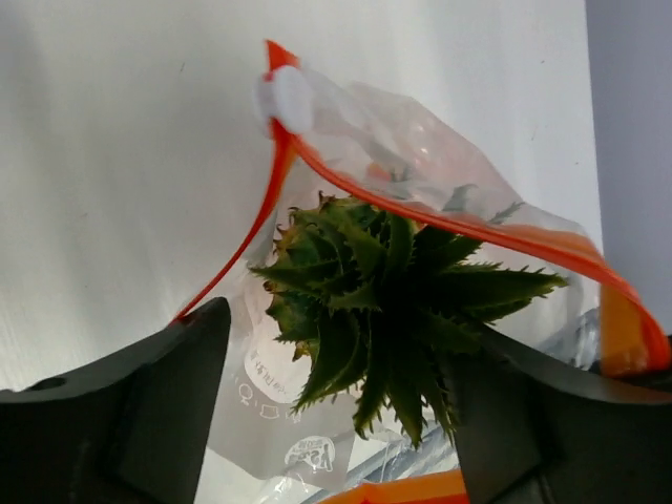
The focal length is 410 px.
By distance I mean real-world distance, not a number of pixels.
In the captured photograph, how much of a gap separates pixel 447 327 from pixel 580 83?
665 millimetres

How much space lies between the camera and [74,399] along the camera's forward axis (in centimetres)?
6.0

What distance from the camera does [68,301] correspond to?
0.893 feet

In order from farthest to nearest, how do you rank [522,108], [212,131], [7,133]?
1. [522,108]
2. [212,131]
3. [7,133]

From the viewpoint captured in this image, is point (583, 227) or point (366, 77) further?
point (583, 227)

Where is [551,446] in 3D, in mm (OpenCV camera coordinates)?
(36, 32, 67)

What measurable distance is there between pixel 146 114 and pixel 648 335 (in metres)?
0.313

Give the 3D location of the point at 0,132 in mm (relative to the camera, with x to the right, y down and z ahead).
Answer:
(-207, -76, 249)

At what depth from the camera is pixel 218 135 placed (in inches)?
12.69

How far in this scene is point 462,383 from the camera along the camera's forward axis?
11.3 cm

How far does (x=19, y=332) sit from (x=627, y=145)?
33.70 inches

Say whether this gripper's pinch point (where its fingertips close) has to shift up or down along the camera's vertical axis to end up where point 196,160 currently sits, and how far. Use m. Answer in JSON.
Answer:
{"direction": "up", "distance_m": 0.093}

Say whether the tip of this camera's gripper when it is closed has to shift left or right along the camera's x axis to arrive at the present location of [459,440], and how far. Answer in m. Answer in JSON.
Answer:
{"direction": "right", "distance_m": 0.037}

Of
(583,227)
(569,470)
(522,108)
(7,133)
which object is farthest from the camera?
(583,227)

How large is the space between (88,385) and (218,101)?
293 millimetres

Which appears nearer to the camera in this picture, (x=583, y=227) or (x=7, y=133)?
(x=7, y=133)

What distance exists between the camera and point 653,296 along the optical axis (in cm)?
72.4

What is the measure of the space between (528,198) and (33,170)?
546mm

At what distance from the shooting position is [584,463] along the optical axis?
60mm

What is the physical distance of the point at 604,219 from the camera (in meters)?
0.752

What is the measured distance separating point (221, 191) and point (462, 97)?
0.312 meters

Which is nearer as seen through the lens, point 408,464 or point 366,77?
point 366,77

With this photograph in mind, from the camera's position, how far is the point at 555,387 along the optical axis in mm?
70

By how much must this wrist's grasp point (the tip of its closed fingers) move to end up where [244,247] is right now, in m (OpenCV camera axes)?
(-0.073, -0.026, 0.181)

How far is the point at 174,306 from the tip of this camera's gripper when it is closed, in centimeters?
20.2

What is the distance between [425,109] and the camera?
1.453 ft

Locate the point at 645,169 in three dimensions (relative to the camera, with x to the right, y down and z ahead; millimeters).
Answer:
(518, -145, 682)
